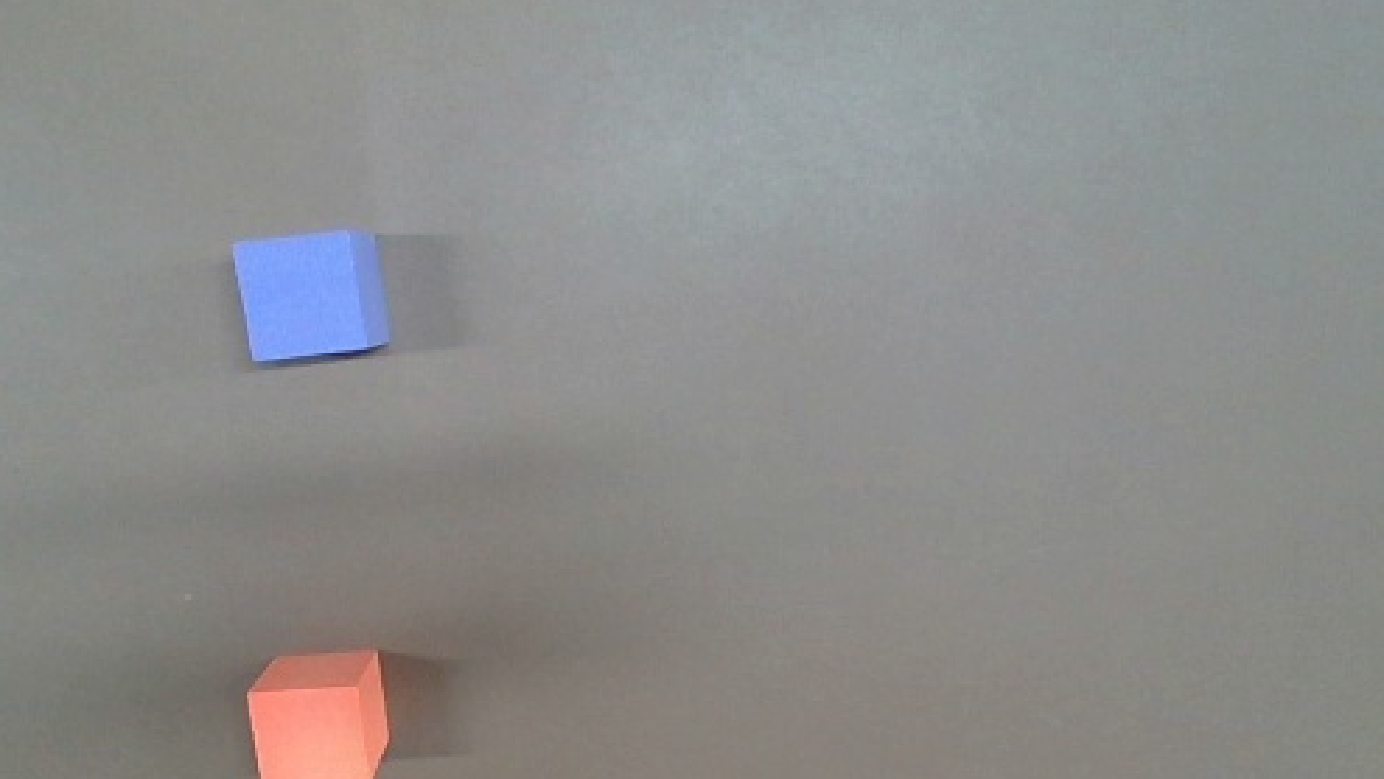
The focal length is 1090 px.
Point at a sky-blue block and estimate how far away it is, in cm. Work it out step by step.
Location: (309, 290)
Opposite edges: (305, 236), (317, 354)
Size in pixels = sqrt((317 - 305)**2 + (354 - 236)**2) = 119 px
Real size ~ 5.8 cm
Distance = focal length * real size / size in pixels = 1090 * 5.8 / 119 = 53.1 cm
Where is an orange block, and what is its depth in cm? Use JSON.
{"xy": [317, 704], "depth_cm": 59.8}
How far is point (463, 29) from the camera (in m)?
0.570
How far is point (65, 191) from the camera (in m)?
0.588
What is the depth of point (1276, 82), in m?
0.581
